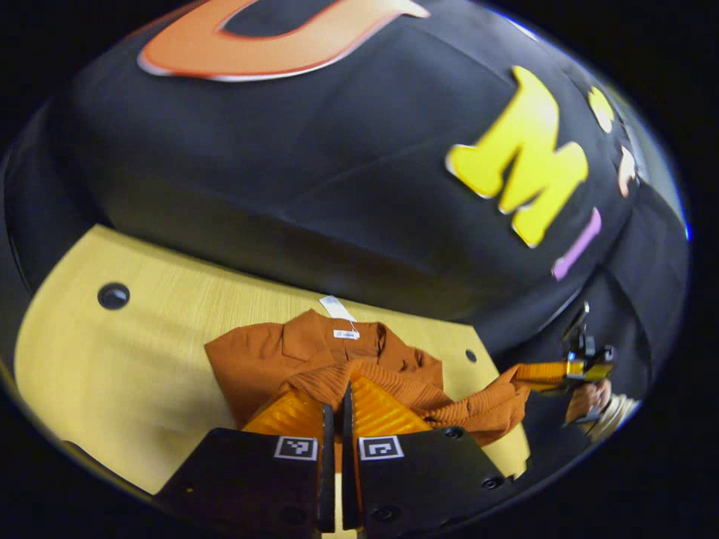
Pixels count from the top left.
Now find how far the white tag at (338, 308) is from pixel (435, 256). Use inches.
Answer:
8.7 in
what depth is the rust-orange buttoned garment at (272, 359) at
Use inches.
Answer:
11.8 in
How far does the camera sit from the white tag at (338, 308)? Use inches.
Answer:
18.6 in
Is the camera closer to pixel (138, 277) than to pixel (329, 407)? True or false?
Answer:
false
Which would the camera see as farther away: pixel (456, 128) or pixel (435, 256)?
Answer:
pixel (435, 256)
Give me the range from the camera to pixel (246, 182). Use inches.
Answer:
9.3 in
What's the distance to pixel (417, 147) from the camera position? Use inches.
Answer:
9.1 in
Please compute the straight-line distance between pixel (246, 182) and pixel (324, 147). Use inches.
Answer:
3.9 in
